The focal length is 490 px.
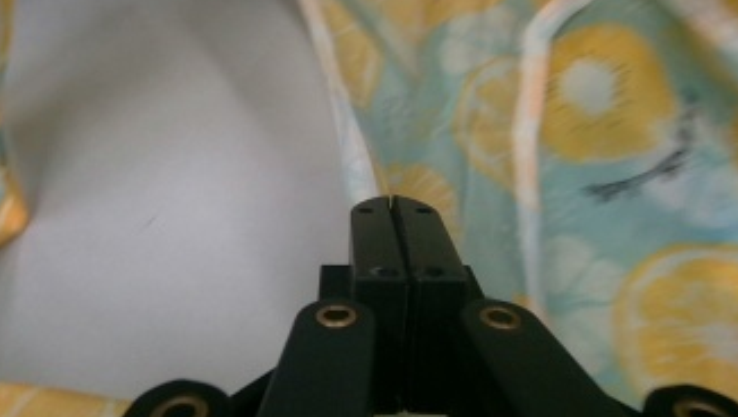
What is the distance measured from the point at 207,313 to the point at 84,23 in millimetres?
138

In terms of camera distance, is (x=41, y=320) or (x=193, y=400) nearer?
(x=193, y=400)

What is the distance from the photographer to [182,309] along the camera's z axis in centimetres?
14.0

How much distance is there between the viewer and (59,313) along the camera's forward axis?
134mm

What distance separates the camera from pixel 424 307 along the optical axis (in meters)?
0.075

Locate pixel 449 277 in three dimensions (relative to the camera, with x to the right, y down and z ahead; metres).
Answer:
(0.012, 0.010, 0.076)

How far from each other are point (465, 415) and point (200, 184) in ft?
0.397

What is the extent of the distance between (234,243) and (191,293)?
20 mm

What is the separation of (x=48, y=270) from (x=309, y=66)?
117 millimetres

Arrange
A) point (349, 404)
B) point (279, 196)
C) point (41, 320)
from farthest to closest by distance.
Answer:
point (279, 196) > point (41, 320) > point (349, 404)

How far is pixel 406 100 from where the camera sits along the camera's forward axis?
0.169 metres

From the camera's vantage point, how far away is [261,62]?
0.193 m

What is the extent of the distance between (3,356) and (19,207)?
0.046 meters

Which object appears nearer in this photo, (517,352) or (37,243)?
(517,352)

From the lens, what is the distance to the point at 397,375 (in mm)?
77

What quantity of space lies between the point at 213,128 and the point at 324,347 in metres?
0.132

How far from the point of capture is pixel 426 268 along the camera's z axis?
0.078 m

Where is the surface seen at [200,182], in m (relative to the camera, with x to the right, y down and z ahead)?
(-0.057, -0.009, 0.162)

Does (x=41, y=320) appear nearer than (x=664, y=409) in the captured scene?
No

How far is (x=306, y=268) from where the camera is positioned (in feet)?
0.497

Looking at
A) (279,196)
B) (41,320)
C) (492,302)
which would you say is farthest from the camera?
(279,196)

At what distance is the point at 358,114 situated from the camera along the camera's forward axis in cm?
16.7

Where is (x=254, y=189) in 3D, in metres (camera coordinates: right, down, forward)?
(-0.039, -0.006, 0.163)
